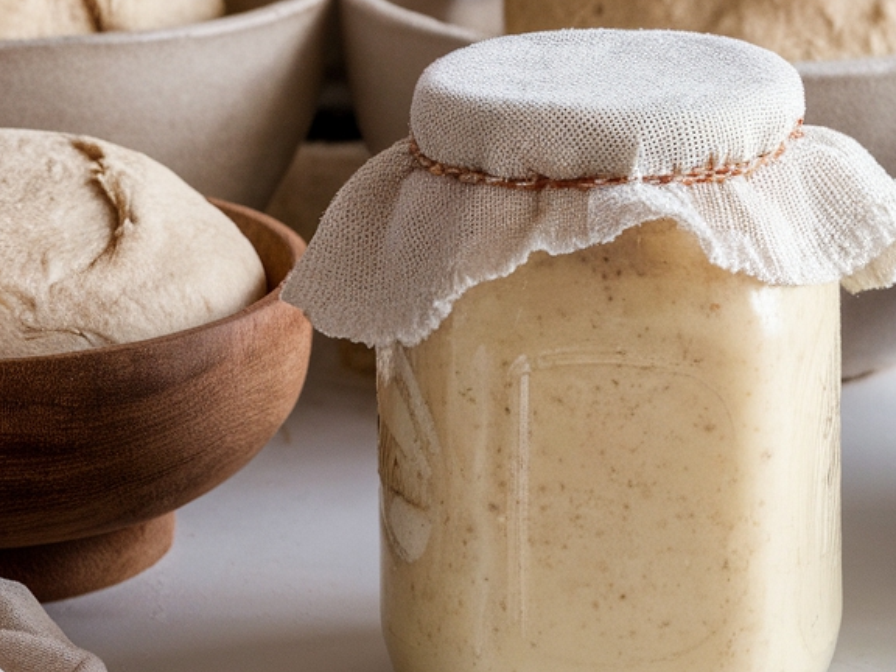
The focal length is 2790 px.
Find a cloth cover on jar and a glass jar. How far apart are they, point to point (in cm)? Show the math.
Cloth cover on jar: pixel (598, 176), depth ≈ 70.3 cm
Glass jar: pixel (610, 386), depth ≈ 71.4 cm
Difference in the image plane ≈ 5.4 cm
Depth difference = 71.4 − 70.3 = 1.1 cm
Total distance = √(difference in the image plane² + depth difference²) = √(5.4² + 1.1²) = 5.5 cm
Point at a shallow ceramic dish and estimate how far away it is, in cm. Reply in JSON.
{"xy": [881, 97], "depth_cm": 88.9}
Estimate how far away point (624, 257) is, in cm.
71.1
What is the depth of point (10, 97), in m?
0.913
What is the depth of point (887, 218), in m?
0.725
